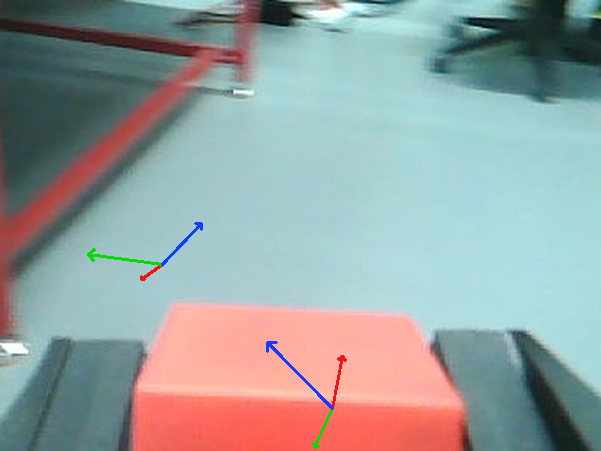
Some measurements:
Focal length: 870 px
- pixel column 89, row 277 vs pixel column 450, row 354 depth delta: 6 ft.
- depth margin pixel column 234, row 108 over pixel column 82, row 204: 2 ft.
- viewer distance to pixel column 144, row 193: 7 ft.
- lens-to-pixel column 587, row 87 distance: 10 ft.
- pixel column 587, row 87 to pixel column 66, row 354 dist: 10 ft.
